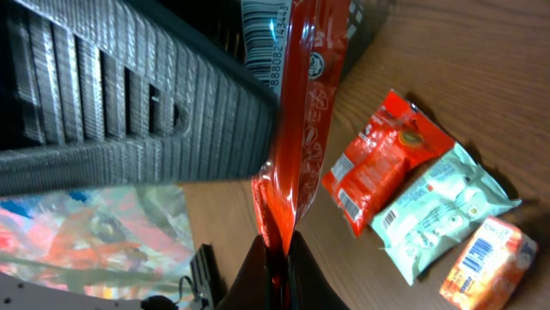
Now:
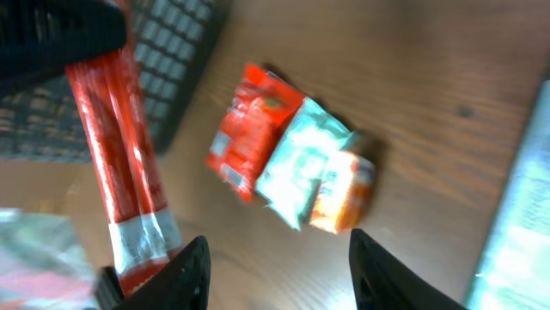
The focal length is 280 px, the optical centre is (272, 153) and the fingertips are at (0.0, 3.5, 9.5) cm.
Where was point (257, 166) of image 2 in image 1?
[378, 202]
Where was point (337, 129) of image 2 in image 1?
[493, 191]
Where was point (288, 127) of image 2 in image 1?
[427, 170]
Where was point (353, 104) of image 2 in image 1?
[521, 164]
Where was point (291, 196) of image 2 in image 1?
[414, 248]
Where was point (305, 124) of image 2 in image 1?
[451, 174]
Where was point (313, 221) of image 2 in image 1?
[444, 291]
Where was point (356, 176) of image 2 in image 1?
[514, 258]
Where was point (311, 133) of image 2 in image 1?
[457, 187]
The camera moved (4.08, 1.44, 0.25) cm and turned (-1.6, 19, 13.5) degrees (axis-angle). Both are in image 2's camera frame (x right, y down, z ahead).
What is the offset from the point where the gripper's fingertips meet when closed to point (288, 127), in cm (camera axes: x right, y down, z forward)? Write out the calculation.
Match in image 1: (427, 170)
Lens distortion: small
Corrected for the turn = (427, 170) rotated by (1.6, -19, -13.5) degrees = (321, 138)
Parallax in x = 321 - 288 = 33 px
Pixels from centre = 321 - 272 = 49 px
Depth = (focal length × move right - pixels from centre × move ahead) / parallax = (280 × 4.08 - 49 × 0.25) / 33 = (1142.4 - 12.25) / 33 = 1130.15 / 33 = 34.2 cm
Right of the camera = (x - centre x) × depth / focal length = (288 - 272) × 34.2 / 280 = 2.0 cm
Down from the camera = (y - centre y) × depth / focal length = (127 - 153) × 34.2 / 280 = -3.2 cm
From the fingertips = (right, down, depth) - fingertips = (2.0, -3.2, 34.2) - (0.0, 3.5, 9.5) = (2.0, -6.7, 24.7) cm
Is that point where the fingertips would close? no
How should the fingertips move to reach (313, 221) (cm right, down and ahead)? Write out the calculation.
Match in image 1: (444, 291)
Lens distortion: small
Corrected for the turn = (444, 291) rotated by (1.6, -19, -13.5) degrees = (355, 236)
Parallax in x = 355 - 313 = 42 px
Pixels from centre = 355 - 272 = 83 px
Depth = (focal length × move right - pixels from centre × move ahead) / parallax = (280 × 4.08 - 83 × 0.25) / 42 = (1142.4 - 20.75) / 42 = 1121.65 / 42 = 26.7 cm
Right of the camera = (x - centre x) × depth / focal length = (313 - 272) × 26.7 / 280 = 3.9 cm
Down from the camera = (y - centre y) × depth / focal length = (221 - 153) × 26.7 / 280 = 6.5 cm
From the fingertips = (right, down, depth) - fingertips = (3.9, 6.5, 26.7) - (0.0, 3.5, 9.5) = (3.9, 3.0, 17.2) cm
Is that point where the fingertips would close? no
